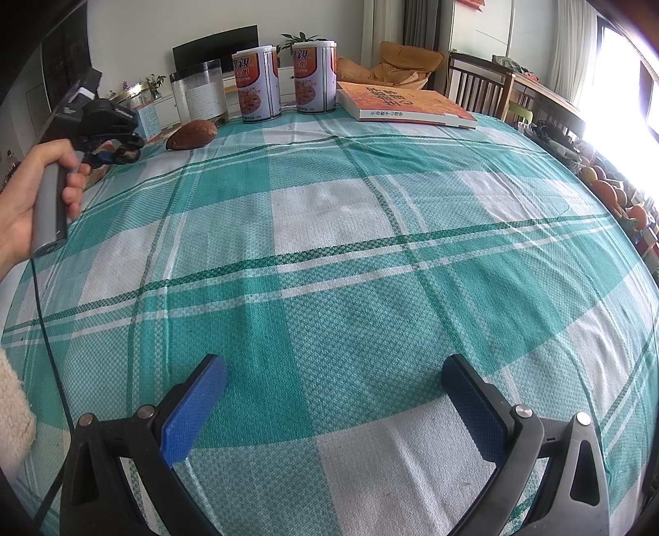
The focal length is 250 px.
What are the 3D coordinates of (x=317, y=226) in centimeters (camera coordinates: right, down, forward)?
(-1.1, -3.7, 16.4)

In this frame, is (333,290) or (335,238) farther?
(335,238)

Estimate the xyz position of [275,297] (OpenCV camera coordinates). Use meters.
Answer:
(-0.031, 0.007, 0.133)

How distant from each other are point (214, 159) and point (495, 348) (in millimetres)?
306

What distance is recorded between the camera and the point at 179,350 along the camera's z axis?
0.368 ft

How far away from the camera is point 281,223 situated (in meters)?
0.167

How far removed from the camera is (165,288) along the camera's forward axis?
0.440 feet

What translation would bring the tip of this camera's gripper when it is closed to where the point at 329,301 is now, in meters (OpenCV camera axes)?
(-0.003, -0.027, 0.002)

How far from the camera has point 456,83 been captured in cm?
141.2

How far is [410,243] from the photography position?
0.513 ft

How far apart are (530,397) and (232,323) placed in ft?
0.540

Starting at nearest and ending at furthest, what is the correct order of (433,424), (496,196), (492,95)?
(433,424)
(496,196)
(492,95)

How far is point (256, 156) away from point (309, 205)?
11.4 cm

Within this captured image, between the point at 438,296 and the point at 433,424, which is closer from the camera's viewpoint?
the point at 433,424

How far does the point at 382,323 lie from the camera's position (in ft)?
0.407

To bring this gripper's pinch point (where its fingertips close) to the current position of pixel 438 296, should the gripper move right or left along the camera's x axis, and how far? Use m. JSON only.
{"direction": "right", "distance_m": 0.057}

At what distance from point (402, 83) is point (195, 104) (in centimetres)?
151.2

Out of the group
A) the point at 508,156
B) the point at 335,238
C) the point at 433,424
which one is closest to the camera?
the point at 433,424

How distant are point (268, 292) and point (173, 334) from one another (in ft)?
0.197

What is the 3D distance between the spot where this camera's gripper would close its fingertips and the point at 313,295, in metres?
0.033

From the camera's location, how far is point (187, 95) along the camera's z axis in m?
0.249

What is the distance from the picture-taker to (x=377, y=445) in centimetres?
9.0

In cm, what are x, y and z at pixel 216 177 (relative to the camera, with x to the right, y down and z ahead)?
(-11.3, -10.3, 21.2)

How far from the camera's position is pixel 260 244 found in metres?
0.155

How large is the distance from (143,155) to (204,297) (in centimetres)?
34.9

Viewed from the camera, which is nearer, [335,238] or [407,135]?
[335,238]

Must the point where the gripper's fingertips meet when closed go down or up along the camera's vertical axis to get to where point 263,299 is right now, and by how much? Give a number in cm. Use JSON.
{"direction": "up", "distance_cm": 2.8}
